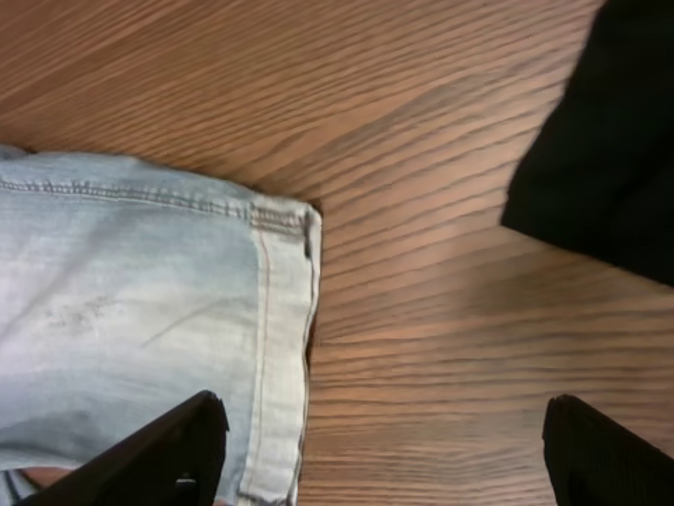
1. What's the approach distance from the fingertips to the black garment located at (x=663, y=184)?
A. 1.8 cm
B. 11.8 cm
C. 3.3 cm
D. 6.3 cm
B. 11.8 cm
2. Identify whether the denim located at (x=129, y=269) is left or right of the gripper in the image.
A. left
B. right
A. left
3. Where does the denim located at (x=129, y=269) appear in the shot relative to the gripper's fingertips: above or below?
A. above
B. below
A. above
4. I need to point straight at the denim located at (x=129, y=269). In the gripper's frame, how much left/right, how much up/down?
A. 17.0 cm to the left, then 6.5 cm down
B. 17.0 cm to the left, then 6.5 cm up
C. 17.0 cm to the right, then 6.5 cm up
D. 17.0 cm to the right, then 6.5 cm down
A. 17.0 cm to the left, then 6.5 cm down
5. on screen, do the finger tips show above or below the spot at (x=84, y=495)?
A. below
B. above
B. above
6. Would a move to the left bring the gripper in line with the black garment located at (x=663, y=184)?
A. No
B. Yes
A. No
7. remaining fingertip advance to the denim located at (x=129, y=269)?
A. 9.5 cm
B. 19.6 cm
B. 19.6 cm
